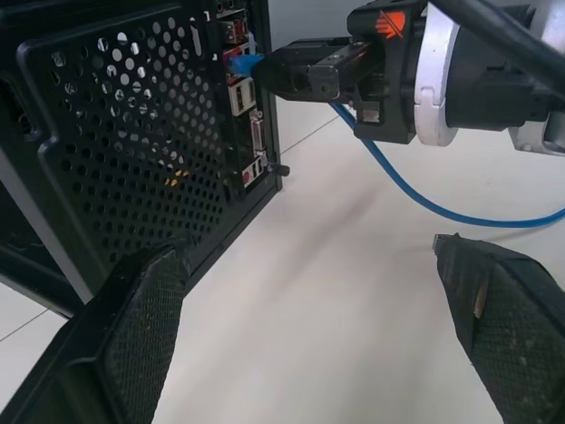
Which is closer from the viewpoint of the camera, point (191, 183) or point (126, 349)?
point (126, 349)

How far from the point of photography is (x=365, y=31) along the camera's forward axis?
147mm

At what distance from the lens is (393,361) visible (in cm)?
19.2

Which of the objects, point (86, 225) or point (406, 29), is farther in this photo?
point (86, 225)

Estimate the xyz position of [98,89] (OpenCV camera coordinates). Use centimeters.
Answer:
(-7.8, -5.2, 15.2)

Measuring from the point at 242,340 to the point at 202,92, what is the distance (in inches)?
5.82

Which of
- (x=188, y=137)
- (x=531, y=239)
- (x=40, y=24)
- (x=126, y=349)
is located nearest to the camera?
(x=126, y=349)

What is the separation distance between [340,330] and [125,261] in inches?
6.32

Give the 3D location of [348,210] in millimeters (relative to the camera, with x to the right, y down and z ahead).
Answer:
(55, -1, 297)

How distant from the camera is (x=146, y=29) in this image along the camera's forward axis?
16.6 cm

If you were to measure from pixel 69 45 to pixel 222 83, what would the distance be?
0.315 feet

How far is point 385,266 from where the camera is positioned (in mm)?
245

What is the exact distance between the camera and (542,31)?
11.9 centimetres

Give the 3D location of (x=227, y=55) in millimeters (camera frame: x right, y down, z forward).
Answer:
(-34, -96, 220)

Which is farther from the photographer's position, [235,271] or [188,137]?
[235,271]

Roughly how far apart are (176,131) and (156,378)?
151mm

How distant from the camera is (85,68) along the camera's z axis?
0.477 ft

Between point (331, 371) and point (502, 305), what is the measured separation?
0.14 m

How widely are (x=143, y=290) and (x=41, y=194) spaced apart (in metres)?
0.10

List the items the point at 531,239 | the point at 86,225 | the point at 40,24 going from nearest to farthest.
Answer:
the point at 40,24
the point at 86,225
the point at 531,239

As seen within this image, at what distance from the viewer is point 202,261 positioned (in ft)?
0.82

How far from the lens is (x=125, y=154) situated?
0.565 feet

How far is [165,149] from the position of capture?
0.644ft
